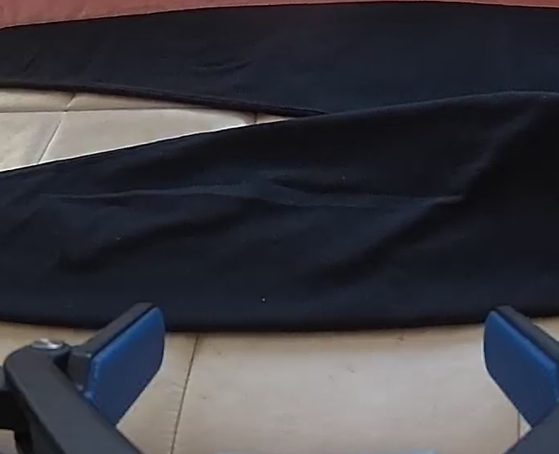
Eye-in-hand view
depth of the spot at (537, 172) 41.4 cm
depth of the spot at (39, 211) 48.1 cm
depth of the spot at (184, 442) 35.0 cm
